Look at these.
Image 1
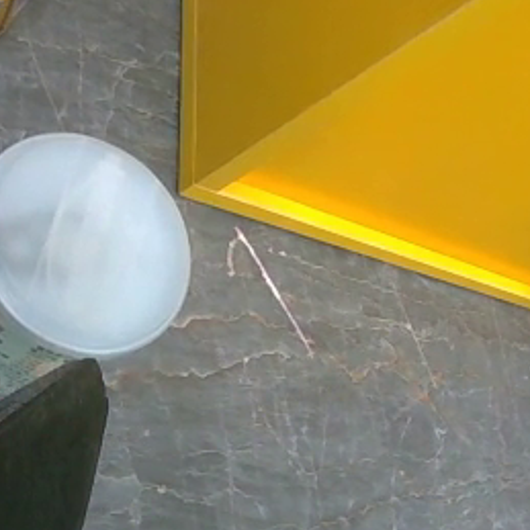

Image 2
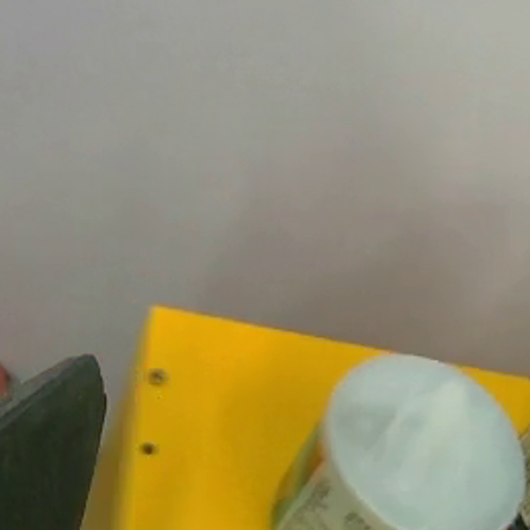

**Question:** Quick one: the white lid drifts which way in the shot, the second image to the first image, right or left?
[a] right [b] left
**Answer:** [b] left

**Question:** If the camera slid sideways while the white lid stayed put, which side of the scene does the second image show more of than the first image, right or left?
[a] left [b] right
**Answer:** [a] left

